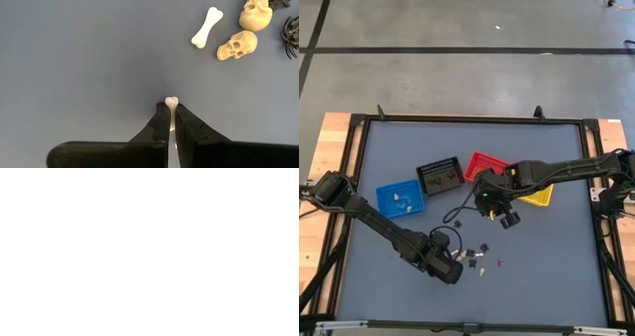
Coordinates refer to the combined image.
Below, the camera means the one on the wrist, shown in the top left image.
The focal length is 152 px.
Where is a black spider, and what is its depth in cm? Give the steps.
Position in the image: (292, 33)
Edges: (289, 17), (289, 59)
Apparent size = 59 - 17 = 42 px
Physical size ≈ 2.9 cm
Depth = focal length · physical size / apparent size = 152 · 2.9 / 42 = 10.5 cm
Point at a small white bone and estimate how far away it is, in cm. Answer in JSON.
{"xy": [171, 102], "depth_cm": 10.3}
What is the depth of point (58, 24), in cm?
8.2
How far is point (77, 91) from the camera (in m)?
0.10
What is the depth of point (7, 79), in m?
0.09
